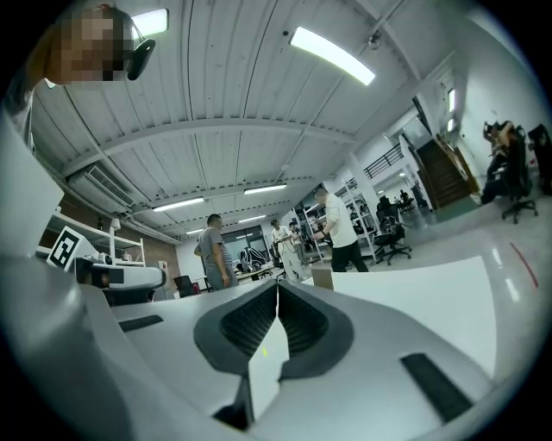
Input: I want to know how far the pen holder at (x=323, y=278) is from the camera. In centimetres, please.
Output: 30.8 cm from the camera.
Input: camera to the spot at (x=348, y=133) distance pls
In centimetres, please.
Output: 250.7 cm.
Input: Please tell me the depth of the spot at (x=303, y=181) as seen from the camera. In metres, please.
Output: 4.174 m from the camera.
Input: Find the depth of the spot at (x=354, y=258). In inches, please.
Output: I'd estimate 60.2 in.
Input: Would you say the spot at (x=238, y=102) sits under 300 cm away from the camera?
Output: yes
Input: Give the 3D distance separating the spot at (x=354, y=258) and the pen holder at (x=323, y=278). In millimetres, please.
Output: Around 1574 mm, point to point.
